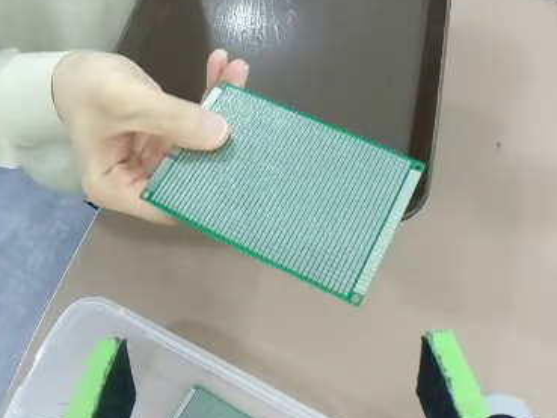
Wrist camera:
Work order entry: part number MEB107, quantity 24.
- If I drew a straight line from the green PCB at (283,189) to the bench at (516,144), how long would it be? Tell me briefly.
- Roughly 44.0cm in a straight line.
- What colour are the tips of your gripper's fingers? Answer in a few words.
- Bright green and black
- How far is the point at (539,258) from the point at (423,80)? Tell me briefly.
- Just about 27.2cm.
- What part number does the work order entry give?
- The part number in the work order entry is MEB107.
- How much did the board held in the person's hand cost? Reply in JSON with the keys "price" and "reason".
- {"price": null, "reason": "The photo can't show what the board cost."}
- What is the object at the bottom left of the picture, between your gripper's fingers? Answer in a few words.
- A clear plastic container
